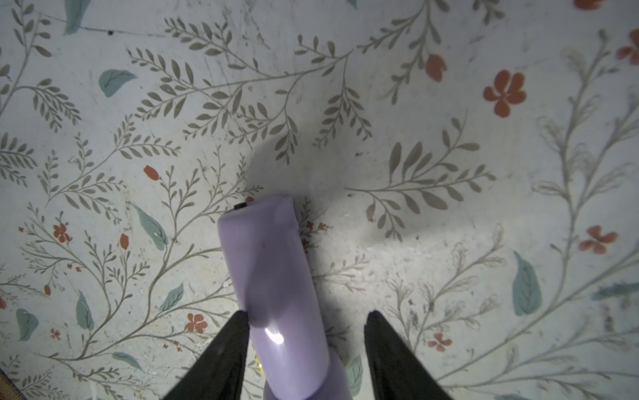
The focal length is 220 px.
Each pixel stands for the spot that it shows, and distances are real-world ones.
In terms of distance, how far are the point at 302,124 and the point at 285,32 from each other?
39 millimetres

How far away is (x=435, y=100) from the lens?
10.1cm

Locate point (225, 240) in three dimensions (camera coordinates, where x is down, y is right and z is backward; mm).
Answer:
(19, -40, -104)

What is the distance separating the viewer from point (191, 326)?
153 millimetres

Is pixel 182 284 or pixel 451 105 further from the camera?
pixel 182 284

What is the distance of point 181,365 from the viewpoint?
0.163 m

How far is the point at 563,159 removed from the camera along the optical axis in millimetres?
99

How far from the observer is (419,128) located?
0.105 meters

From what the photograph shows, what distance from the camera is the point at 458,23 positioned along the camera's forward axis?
0.093 metres

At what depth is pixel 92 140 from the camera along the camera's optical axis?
0.428ft

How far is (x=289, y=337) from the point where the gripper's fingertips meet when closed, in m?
0.015

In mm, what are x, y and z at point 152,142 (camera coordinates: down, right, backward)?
(-28, -89, -126)

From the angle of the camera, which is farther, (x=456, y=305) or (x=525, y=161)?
(x=456, y=305)

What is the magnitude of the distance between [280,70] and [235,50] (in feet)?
0.078

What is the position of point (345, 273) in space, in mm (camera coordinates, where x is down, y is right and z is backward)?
(41, 20, -128)

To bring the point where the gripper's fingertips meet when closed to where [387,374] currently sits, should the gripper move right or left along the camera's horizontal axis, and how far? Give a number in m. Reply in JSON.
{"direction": "right", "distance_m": 0.025}

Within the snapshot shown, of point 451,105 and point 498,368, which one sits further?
point 498,368

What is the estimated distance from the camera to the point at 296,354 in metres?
0.103

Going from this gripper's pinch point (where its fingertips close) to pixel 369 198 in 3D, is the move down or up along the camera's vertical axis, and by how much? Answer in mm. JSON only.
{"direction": "up", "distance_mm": 50}

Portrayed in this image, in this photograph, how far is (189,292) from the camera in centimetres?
14.7

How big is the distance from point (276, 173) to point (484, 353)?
151 millimetres

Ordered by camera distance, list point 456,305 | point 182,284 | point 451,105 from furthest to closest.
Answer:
point 182,284 > point 456,305 > point 451,105

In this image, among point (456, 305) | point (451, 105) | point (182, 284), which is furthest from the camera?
point (182, 284)

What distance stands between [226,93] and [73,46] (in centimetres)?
8.7

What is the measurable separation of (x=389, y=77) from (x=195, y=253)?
0.141 metres

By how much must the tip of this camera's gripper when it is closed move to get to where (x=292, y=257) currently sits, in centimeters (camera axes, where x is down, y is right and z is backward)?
(-2.4, -0.9, -1.0)
